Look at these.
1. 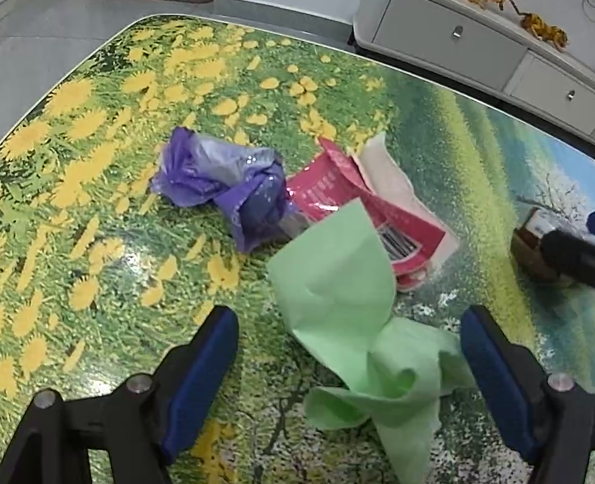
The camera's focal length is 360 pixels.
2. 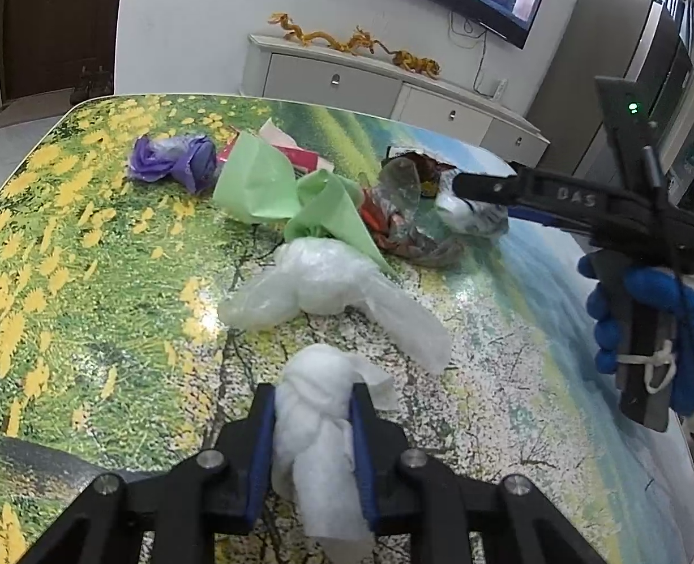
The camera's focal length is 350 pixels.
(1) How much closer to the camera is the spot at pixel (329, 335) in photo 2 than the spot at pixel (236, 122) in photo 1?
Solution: 3.9 centimetres.
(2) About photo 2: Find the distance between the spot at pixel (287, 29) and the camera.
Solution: 114.9 centimetres.
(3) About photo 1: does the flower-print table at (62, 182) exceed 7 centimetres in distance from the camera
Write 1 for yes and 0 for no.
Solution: 1
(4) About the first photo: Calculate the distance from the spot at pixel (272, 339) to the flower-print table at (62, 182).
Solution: 12.7 centimetres.
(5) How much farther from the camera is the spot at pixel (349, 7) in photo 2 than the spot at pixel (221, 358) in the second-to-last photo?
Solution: 111.9 centimetres.
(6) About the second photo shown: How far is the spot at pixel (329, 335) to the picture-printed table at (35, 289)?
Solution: 15.3 centimetres.
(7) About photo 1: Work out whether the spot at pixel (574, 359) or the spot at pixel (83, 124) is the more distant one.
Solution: The spot at pixel (83, 124).
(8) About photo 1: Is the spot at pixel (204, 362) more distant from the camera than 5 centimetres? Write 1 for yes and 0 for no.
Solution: 1
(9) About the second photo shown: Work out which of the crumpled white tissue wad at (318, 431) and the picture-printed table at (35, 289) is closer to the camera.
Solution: The crumpled white tissue wad.
